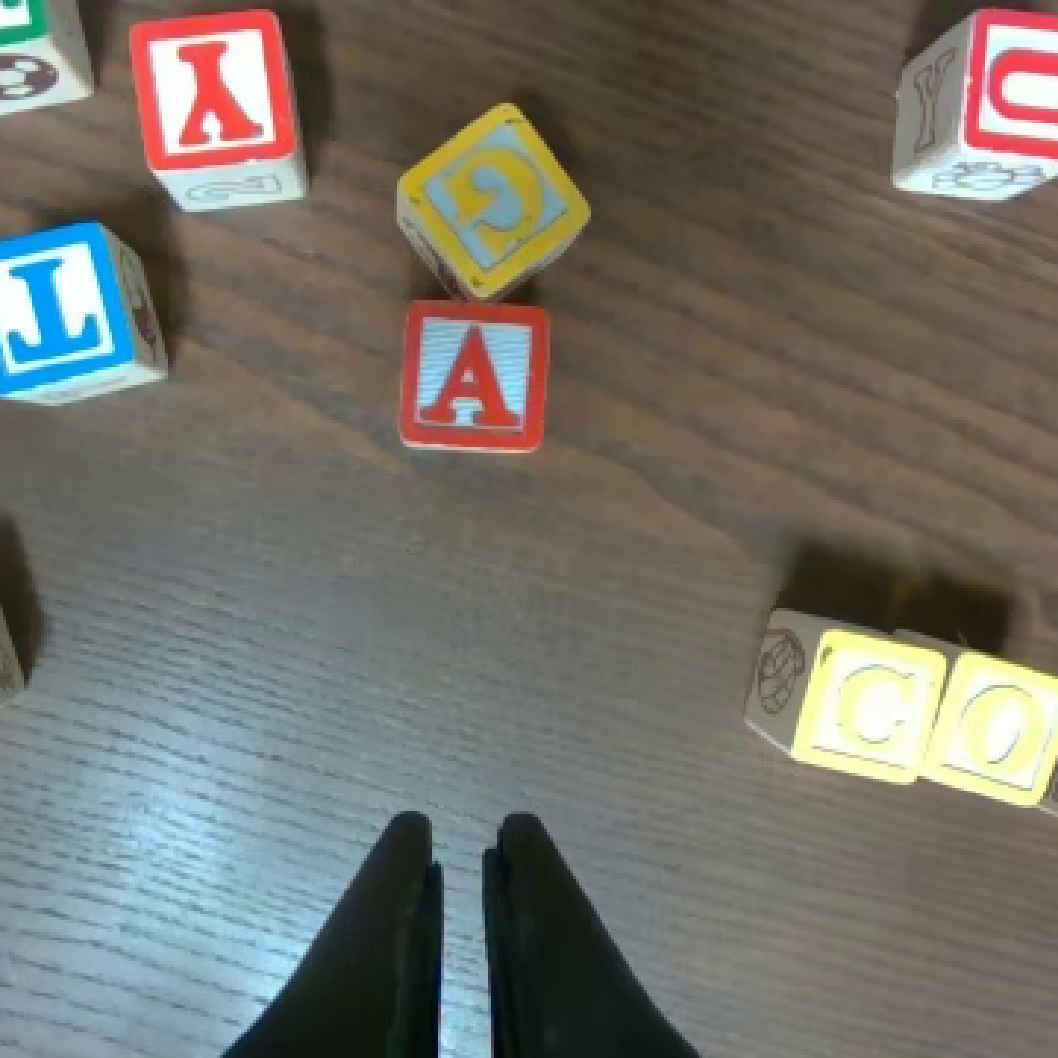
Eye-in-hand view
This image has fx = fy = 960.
(1) Do you know how wide the yellow-topped cube located at (492, 207) is? A rough figure will do.
Solution: 3 centimetres
(2) How far is the yellow-topped cube located at (492, 207) from where the picture was taken? A rough figure will do.
Solution: 20 centimetres
